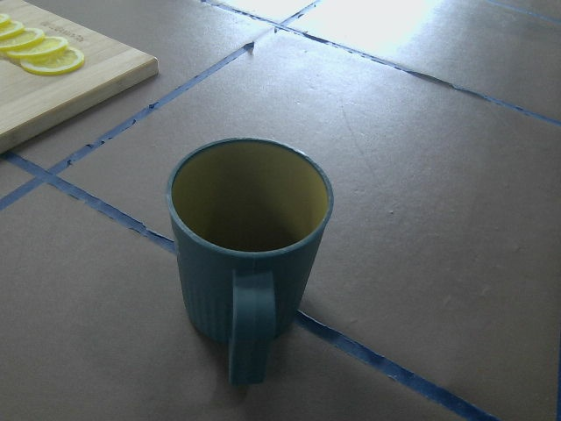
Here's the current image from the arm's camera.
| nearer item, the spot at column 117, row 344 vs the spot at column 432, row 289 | spot at column 117, row 344 |
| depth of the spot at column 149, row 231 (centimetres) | 30 |
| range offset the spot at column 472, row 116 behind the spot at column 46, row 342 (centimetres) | 24 |
